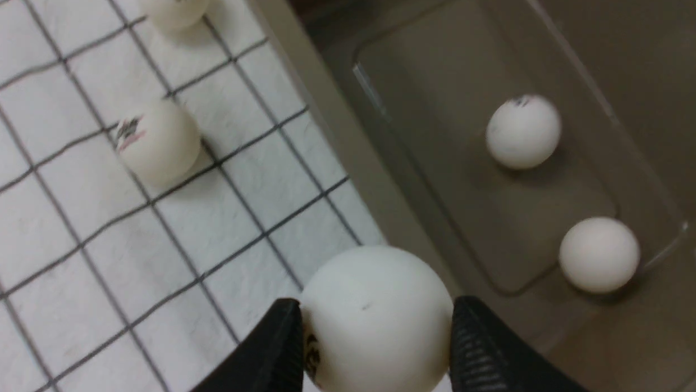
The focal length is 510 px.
[request] Quick one: the surface at (384, 295) nearer the lens than the surface at (117, 33)?
[reply] yep
[request] Quick one: the surface at (614, 95) nearer the lens than the surface at (389, 237)?
[reply] nope
[request] Quick one: the surface at (339, 320) nearer the lens than the surface at (491, 367)?
[reply] nope
[request] Estimate depth: the surface at (14, 246). I need it in metres. Just the number.
[reply] 0.251
[request] Length of the straight line joining the surface at (389, 237) and the surface at (14, 246) (metres)? Just the number.
[reply] 0.187
[request] Calculate the distance from the surface at (117, 33) to the surface at (339, 320). I need it in metres. Just the number.
[reply] 0.248
